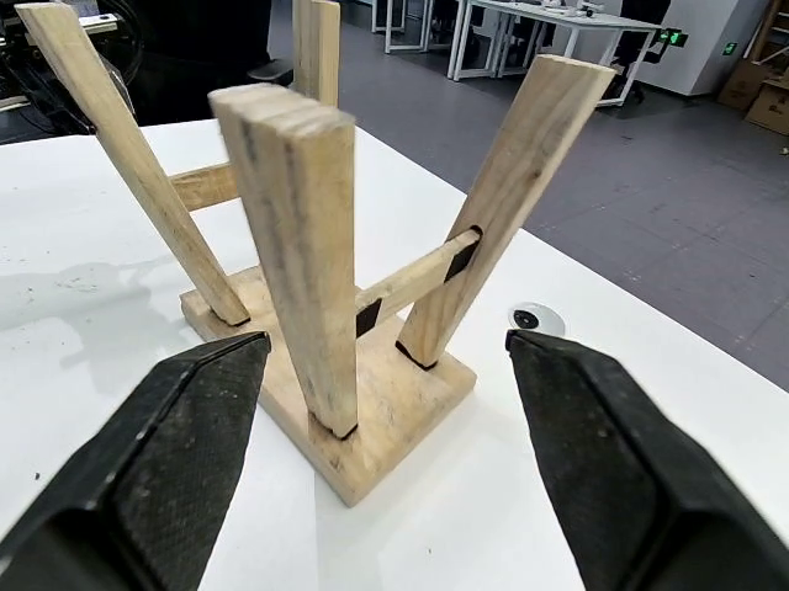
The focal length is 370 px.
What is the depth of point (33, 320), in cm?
33.1
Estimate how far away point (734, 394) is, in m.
0.347
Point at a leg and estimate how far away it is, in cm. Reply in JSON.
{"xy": [562, 89], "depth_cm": 13.6}
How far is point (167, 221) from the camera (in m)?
0.239
